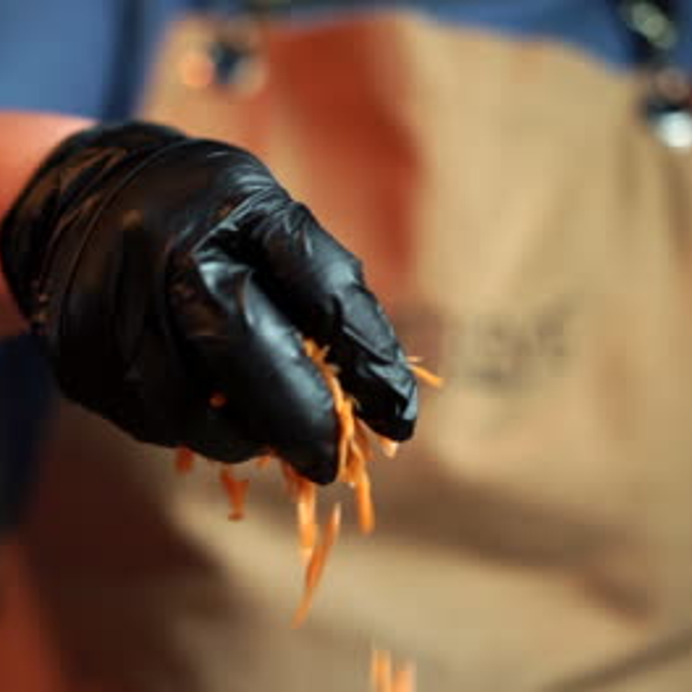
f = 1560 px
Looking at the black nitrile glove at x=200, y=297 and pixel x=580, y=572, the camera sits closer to the black nitrile glove at x=200, y=297.
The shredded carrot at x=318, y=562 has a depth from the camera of fifty-three centimetres.
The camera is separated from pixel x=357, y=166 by eighty centimetres.
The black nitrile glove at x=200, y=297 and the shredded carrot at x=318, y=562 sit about eleven centimetres from each other.
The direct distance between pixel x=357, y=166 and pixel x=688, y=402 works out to twenty-one centimetres.
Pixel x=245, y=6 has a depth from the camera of eighty-four centimetres.
